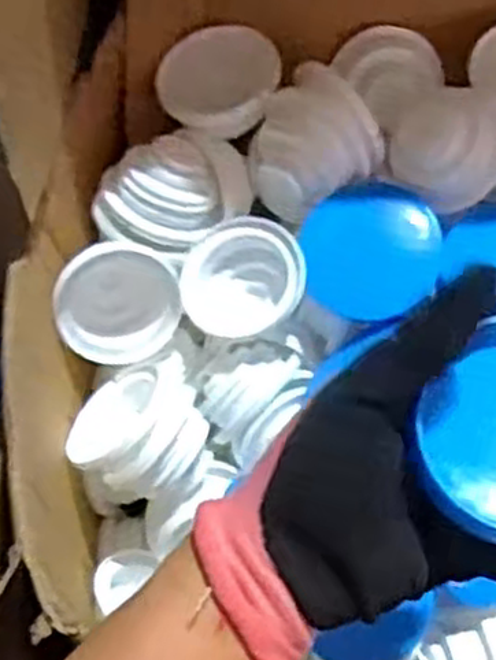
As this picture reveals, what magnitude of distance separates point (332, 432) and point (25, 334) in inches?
9.67

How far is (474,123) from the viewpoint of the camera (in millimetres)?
556

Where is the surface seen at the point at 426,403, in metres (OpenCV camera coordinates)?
(0.063, 0.026, 0.330)

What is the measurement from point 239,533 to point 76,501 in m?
0.259

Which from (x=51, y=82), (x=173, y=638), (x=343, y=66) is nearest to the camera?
(x=173, y=638)

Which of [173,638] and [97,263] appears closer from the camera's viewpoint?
[173,638]

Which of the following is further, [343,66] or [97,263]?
[343,66]

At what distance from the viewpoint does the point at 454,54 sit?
2.052 ft

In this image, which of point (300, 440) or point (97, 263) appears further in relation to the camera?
point (97, 263)

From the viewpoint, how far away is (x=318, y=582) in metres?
0.312

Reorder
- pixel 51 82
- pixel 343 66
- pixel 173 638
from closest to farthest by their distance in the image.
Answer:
pixel 173 638, pixel 51 82, pixel 343 66

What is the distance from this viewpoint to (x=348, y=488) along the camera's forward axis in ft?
1.022

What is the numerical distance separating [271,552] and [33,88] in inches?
11.82

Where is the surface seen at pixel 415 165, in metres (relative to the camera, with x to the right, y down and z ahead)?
(0.098, -0.094, 0.573)

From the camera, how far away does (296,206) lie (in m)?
0.576

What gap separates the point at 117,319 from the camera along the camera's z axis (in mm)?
565

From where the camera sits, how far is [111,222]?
0.576 metres

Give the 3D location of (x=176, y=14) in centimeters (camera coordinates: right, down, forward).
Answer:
(-4.4, -18.8, 61.2)

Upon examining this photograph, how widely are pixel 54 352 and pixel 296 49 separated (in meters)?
0.252

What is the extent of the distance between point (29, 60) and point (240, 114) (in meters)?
0.144

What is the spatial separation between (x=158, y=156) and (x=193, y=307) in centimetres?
9.1

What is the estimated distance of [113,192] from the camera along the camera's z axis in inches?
22.75

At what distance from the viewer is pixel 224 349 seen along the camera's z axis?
578 millimetres
